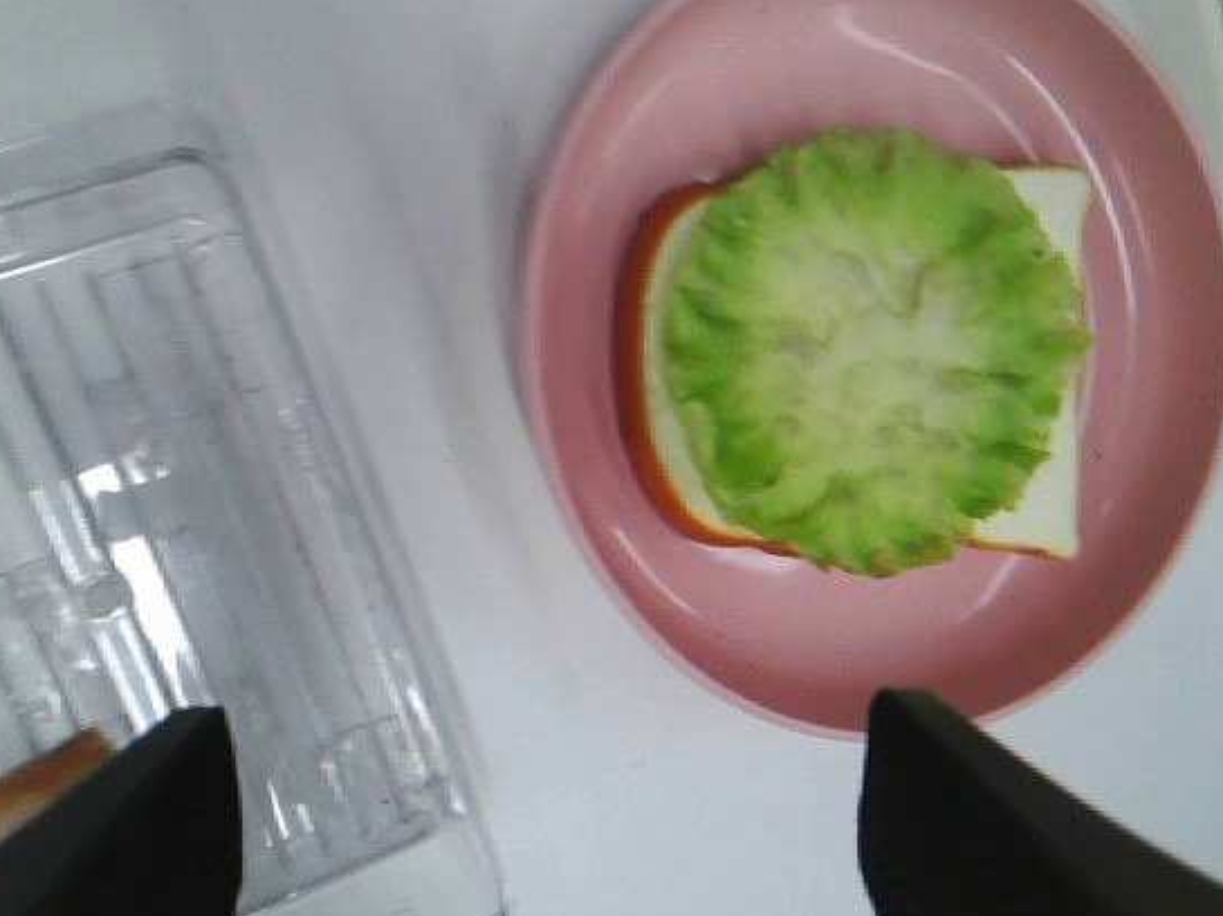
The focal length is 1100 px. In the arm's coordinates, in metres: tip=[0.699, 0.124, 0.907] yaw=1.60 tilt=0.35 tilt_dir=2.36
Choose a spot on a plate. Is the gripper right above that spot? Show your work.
Plate: at (1019, 79)
Spot straight below the gripper: (355, 523)
Error right in the image: about 0.182 m
Error up in the image: about 0.123 m
Image right, in the arm's axes = (cos(yaw), sin(yaw)) = (cos(1.60), sin(1.60)) = (-0.029, 1.000)
Image up, in the arm's axes = (-sin(yaw), cos(yaw)) = (-1.000, -0.029)
Move = error right * image right + error up * image up = 0.182 * (-0.029, 1.000) + 0.123 * (-1.000, -0.029) = (-0.128, 0.178) m
Goal = tip + move = (0.699, 0.124) + (-0.128, 0.178) = (0.571, 0.302) m
Distance to move = sqrt((-0.128)^2 + 0.178^2) = 0.219 m
Lined up (within 0.02 m)? 0.219 >= 0.02, so no
